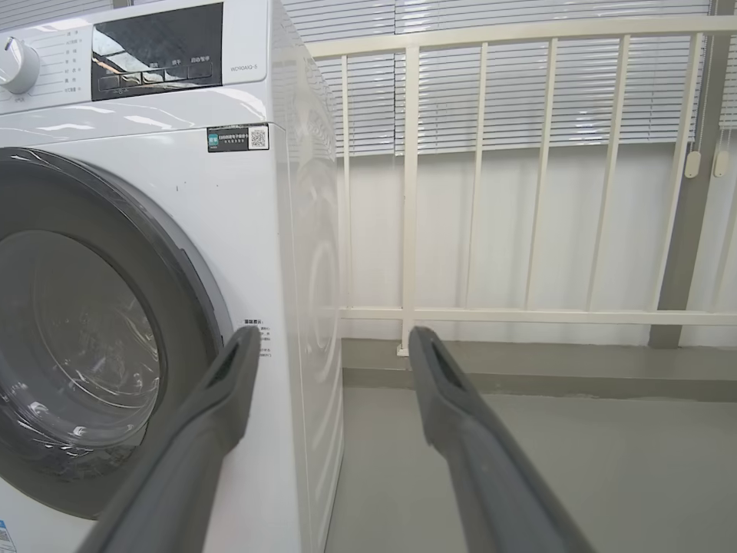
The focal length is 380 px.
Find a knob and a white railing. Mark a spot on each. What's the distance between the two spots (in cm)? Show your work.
Knob: pixel (14, 64), depth ≈ 39.3 cm
White railing: pixel (408, 193), depth ≈ 124.4 cm
Offset in the image plane ≈ 63.2 cm
Depth offset = 124.4 - 39.3 = 85.1 cm
Straight-line distance = √(offset in the image plane² + depth offset²) = √(63.2² + 85.1²) = 106.0 cm
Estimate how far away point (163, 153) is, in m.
0.401
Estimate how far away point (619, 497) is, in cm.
79.2
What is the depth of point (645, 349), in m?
1.325
